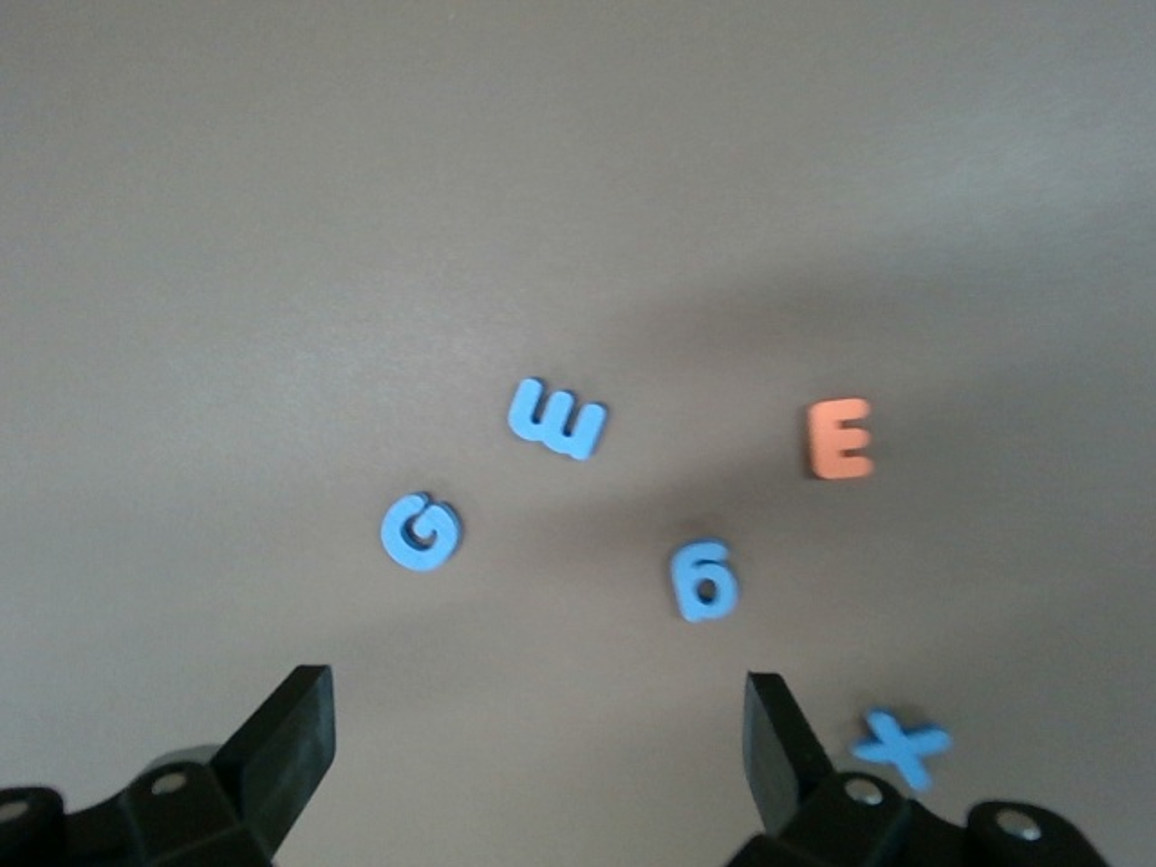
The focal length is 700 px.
what move in the camera's directions, left/right, up/down and forward/back, gets the small blue letter near x=419, y=531 to where the blue m-shaped letter near x=548, y=425 is? Report lengths in centimetres.
=> Right: 5.5 centimeters, up: 4.5 centimeters, back: 1.0 centimeters.
Would you say the small blue letter near x=419, y=531 is wider than 1 centimeter? Reply YES or NO.
=> YES.
